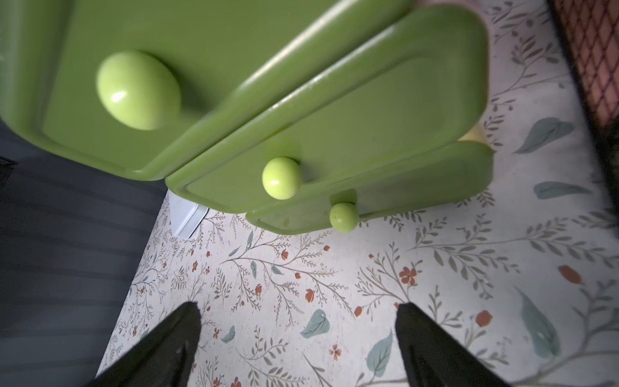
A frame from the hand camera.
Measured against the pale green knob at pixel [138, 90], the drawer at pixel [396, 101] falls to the right in the image.
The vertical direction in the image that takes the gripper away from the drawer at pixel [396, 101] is down.
